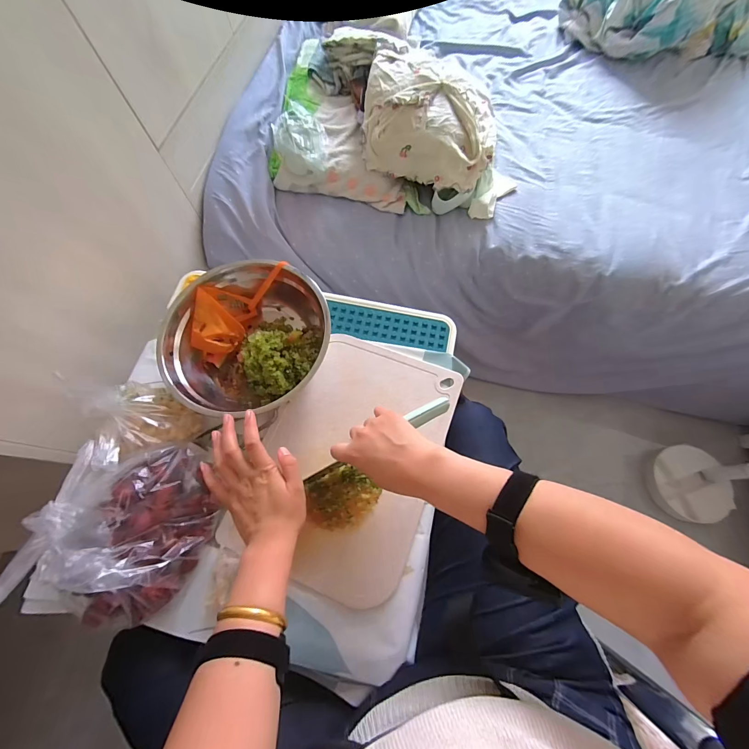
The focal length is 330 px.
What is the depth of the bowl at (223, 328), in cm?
51.5
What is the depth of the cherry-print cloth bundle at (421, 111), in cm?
69.2
